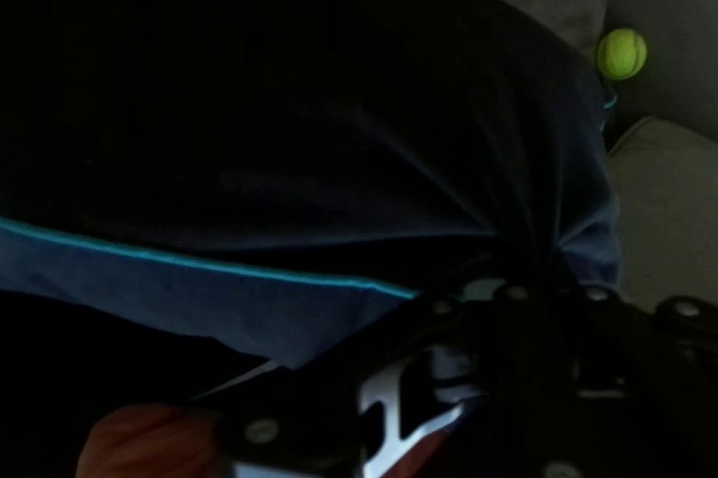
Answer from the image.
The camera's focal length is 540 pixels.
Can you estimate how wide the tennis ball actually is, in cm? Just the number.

6.0

